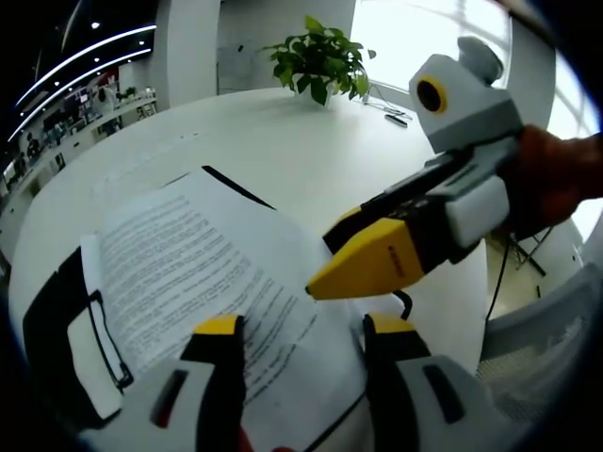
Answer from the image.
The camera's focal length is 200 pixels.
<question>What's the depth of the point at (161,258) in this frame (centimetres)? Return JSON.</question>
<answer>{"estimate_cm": 14.2}</answer>
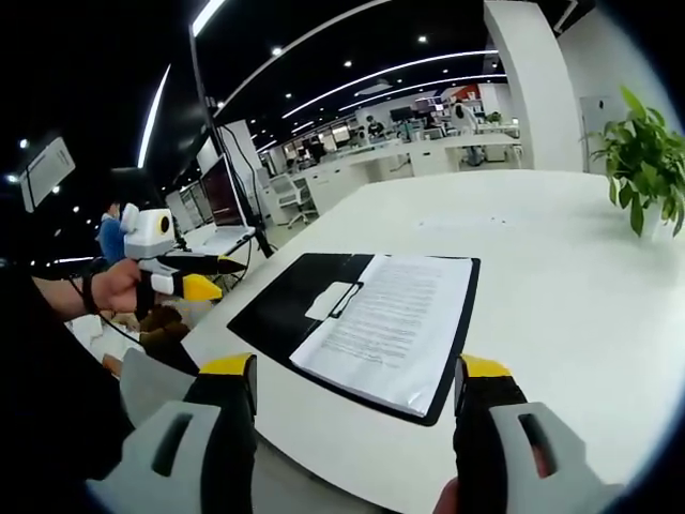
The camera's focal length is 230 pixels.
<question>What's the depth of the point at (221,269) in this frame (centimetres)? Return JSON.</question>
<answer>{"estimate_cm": 30.0}</answer>
